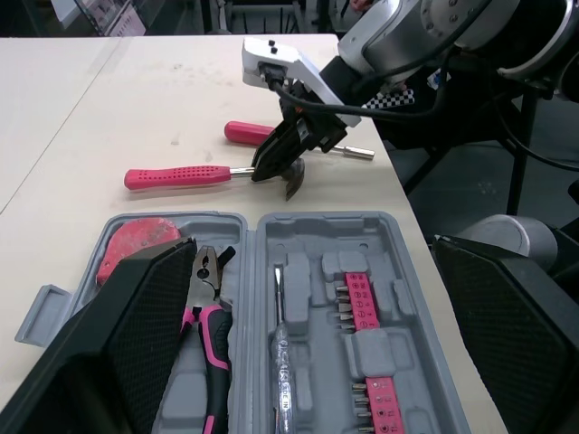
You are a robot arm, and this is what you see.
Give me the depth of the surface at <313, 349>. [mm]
226 millimeters

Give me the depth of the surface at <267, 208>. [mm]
325 millimeters

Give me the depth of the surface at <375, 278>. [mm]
260 millimeters

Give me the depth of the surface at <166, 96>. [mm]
481 millimeters

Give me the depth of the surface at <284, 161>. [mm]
334 millimeters

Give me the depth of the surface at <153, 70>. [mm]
544 millimeters

